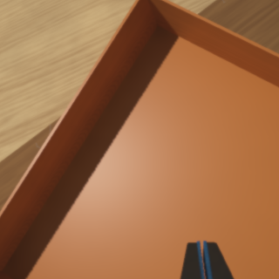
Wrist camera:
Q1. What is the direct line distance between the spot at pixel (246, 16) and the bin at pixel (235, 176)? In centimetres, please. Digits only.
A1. 13.8

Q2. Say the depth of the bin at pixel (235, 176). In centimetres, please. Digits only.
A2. 28.1

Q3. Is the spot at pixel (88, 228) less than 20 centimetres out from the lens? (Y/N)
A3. N

